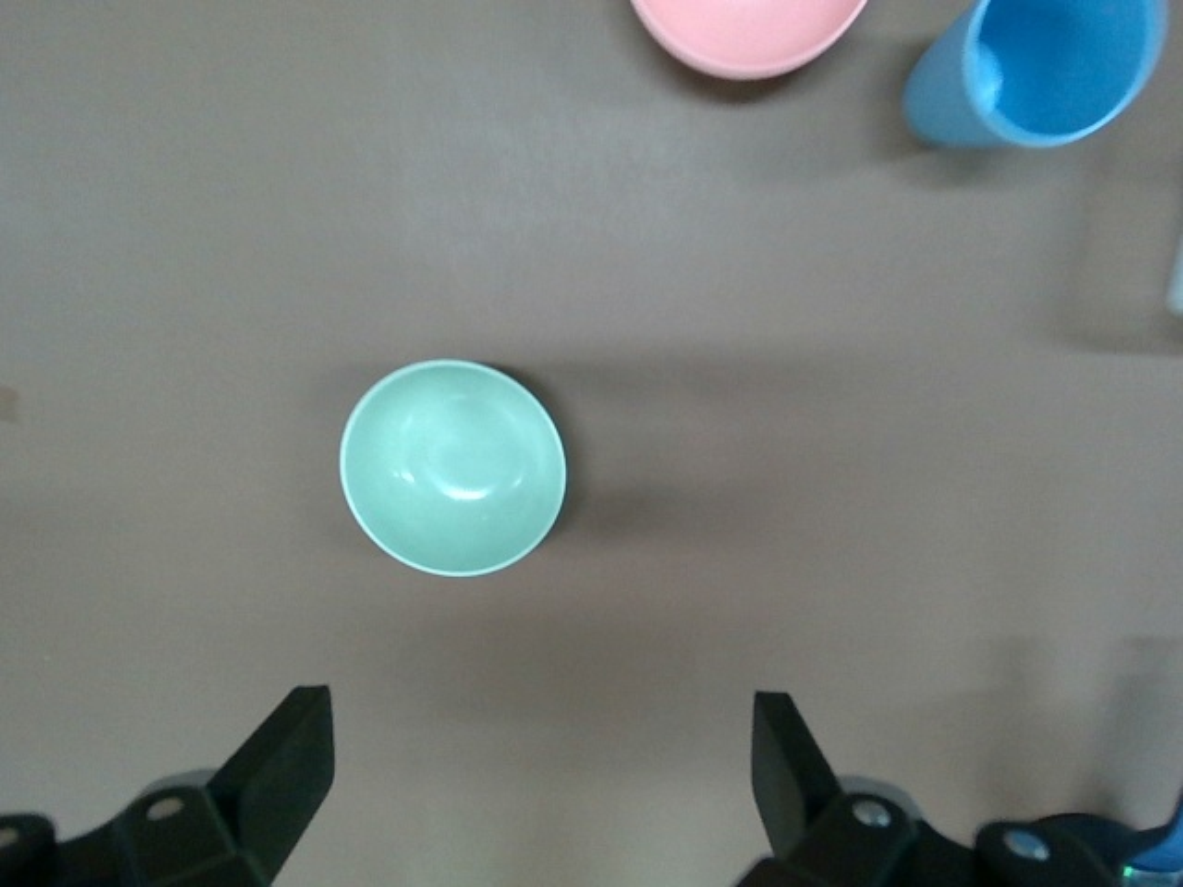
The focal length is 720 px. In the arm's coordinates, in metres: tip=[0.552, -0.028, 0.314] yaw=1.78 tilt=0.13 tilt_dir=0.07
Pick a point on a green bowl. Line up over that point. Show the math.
Green bowl: pixel (453, 466)
Where the gripper would land: (582, 422)
Error right in the image ≈ -0.085 m
Error up in the image ≈ -0.027 m
Image right, in the arm's axes = (cos(yaw), sin(yaw)) = (cos(1.78), sin(1.78)) = (-0.208, 0.978)
Image up, in the arm's axes = (-sin(yaw), cos(yaw)) = (-0.978, -0.208)
Move = error right × image right + error up × image up = -0.085 × (-0.208, 0.978) + (-0.027) × (-0.978, -0.208) = (0.044, -0.078) m
Target = tip + move = (0.552, -0.028) + (0.044, -0.078) = (0.596, -0.106) m
Length of the move = √(0.044² + (-0.078)²) = 0.090 m
Lined up before the move (within 0.02 m)? 0.090 ≥ 0.02, so no
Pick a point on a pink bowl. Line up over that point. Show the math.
Pink bowl: pixel (729, 37)
Where the gripper would land: (582, 422)
Error right in the image ≈ 0.085 m
Error up in the image ≈ 0.222 m
Image right, in the arm's axes = (cos(yaw), sin(yaw)) = (cos(1.78), sin(1.78)) = (-0.208, 0.978)
Image up, in the arm's axes = (-sin(yaw), cos(yaw)) = (-0.978, -0.208)
Move = error right × image right + error up × image up = 0.085 × (-0.208, 0.978) + 0.222 × (-0.978, -0.208) = (-0.235, 0.037) m
Target = tip + move = (0.552, -0.028) + (-0.235, 0.037) = (0.317, 0.009) m
Length of the move = √((-0.235)² + 0.037²) = 0.238 m
Lined up before the move (within 0.02 m)? 0.238 ≥ 0.02, so no
